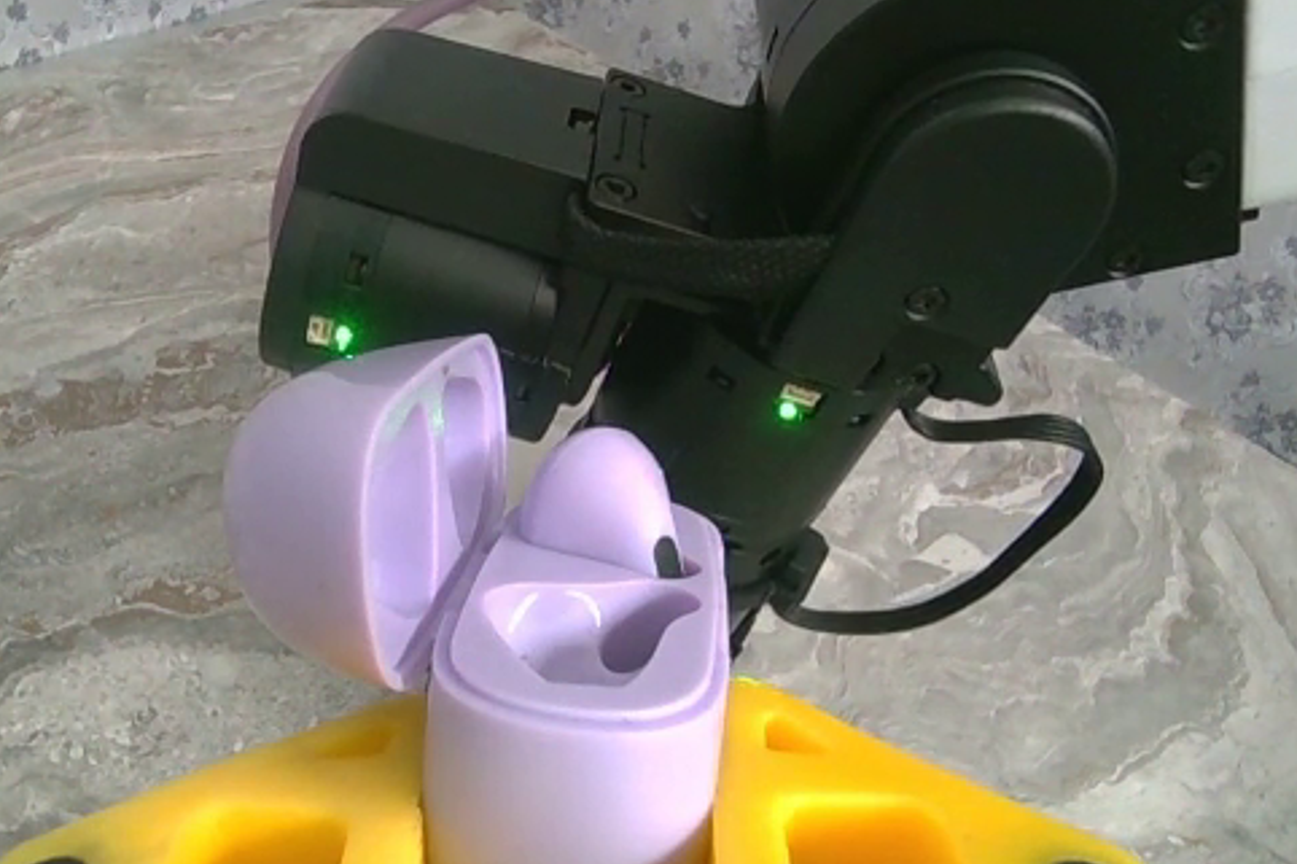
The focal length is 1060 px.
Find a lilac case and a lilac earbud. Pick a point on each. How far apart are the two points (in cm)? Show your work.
Lilac case: at (359, 491), depth ≈ 6.6 cm
Lilac earbud: at (598, 504), depth ≈ 7.5 cm
Gap across the image ≈ 1.6 cm
Depth gap = 7.5 - 6.6 = 0.9 cm
Total distance = √(gap across the image² + depth gap²) = √(1.6² + 0.9²) = 1.8 cm
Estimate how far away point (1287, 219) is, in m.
0.587
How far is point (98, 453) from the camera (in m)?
0.385
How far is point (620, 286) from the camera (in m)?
0.171
